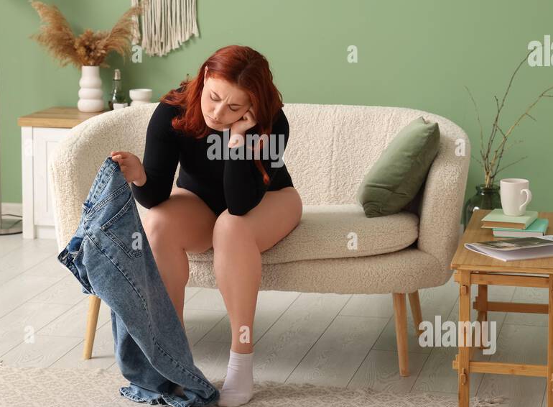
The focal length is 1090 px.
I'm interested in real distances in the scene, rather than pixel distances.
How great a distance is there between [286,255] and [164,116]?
54 centimetres

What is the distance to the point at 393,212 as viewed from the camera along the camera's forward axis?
331 centimetres

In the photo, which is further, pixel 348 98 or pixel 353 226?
pixel 348 98

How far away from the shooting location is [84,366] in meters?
3.26

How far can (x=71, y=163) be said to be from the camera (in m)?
3.34

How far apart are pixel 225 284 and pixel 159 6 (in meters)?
2.25

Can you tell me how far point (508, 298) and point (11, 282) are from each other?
1860 millimetres

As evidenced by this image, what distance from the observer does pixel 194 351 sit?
343 centimetres

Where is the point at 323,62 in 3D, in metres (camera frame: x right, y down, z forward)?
(0.21, -0.63, 4.84)

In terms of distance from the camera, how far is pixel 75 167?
3.35 m

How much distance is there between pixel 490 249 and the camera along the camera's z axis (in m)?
2.93

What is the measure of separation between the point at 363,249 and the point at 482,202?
146 cm

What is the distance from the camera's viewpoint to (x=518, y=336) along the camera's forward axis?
3550 millimetres

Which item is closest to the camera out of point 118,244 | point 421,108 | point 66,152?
point 118,244

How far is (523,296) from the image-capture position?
4.00m

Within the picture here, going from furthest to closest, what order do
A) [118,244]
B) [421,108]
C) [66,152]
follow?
[421,108], [66,152], [118,244]

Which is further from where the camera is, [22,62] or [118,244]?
[22,62]

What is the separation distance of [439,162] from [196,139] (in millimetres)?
737

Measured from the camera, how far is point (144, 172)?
3050mm

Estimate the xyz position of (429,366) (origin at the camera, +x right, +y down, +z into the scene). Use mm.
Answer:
(457, 485, 3278)

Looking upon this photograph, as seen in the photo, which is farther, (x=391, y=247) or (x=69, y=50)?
(x=69, y=50)

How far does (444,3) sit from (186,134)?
1.96 m

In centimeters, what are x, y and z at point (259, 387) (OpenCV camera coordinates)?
(-5, 52, 310)
